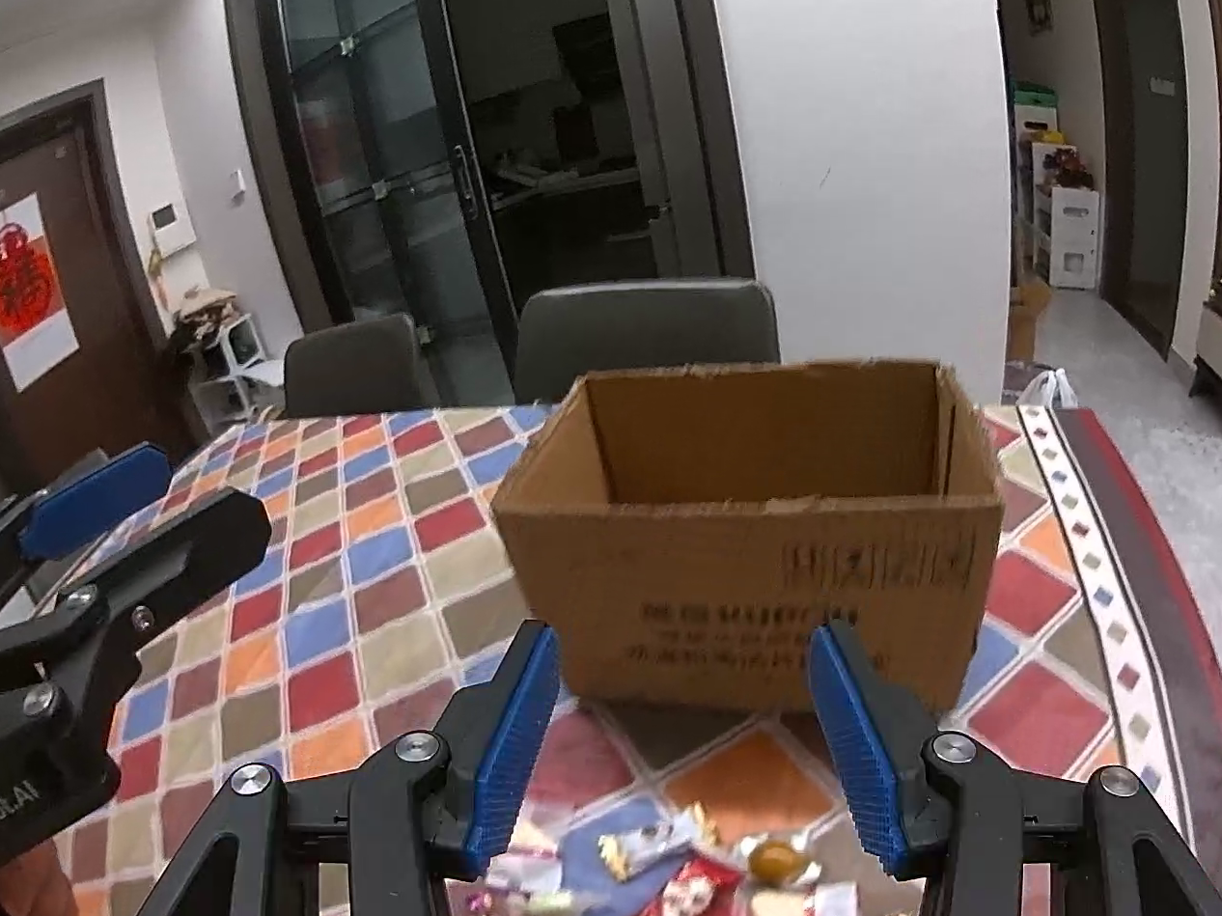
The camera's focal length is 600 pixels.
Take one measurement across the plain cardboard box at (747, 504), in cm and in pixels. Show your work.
True span ≈ 20.5 cm
Opposite edges: (745, 362), (750, 712)
Apparent span = √((750 - 745)² + (712 - 362)²) = 350 px
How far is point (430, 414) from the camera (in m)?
0.76
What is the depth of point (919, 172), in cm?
106.6
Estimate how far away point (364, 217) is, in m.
1.55
